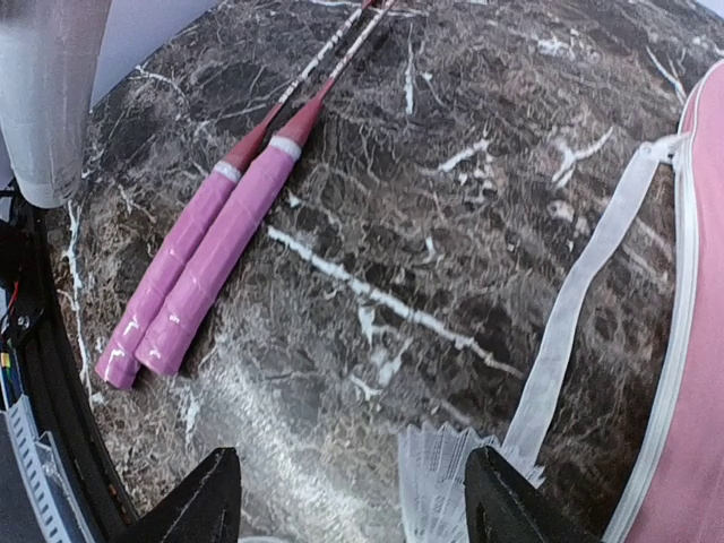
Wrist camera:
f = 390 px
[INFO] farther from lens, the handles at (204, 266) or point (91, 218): Point (91, 218)
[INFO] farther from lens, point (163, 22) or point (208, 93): Point (163, 22)
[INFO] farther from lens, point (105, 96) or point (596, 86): Point (105, 96)
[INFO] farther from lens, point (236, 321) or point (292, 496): Point (236, 321)
